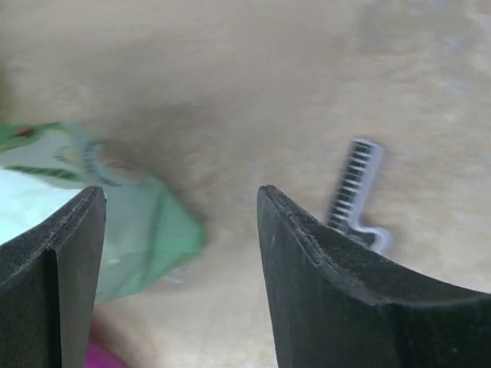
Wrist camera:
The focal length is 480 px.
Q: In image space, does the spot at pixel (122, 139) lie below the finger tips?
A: no
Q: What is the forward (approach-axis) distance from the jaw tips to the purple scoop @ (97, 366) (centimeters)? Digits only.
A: 1.2
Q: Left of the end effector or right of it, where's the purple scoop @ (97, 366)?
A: left
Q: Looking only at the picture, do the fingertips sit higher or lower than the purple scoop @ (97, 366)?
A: higher
